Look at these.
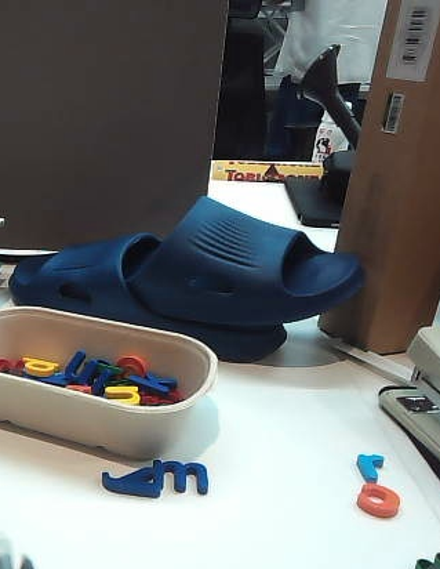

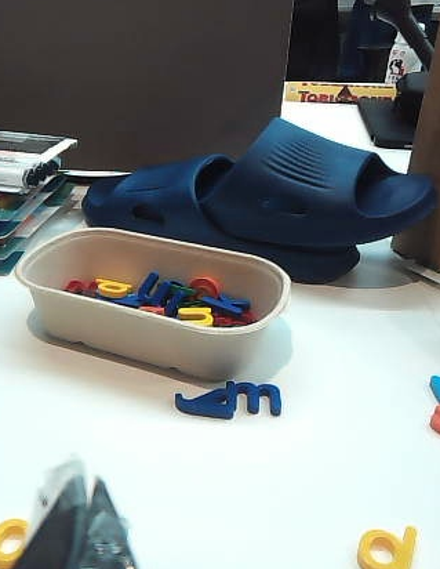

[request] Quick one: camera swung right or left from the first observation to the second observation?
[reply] left
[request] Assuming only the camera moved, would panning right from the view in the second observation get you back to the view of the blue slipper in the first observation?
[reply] yes
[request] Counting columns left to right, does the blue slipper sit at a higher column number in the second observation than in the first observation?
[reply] yes
